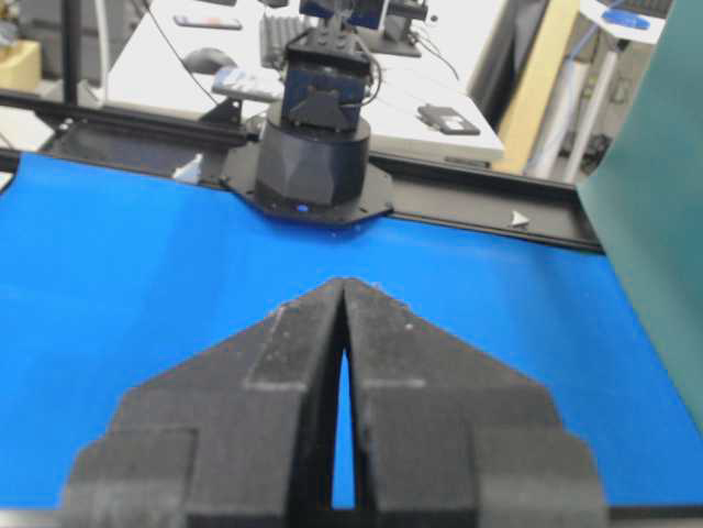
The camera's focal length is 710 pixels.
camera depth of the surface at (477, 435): 3.2 in
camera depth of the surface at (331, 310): 5.1 in
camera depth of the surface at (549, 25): 98.2 in
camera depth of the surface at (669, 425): 24.4 in
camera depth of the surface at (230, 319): 24.5 in
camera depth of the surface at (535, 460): 3.1 in
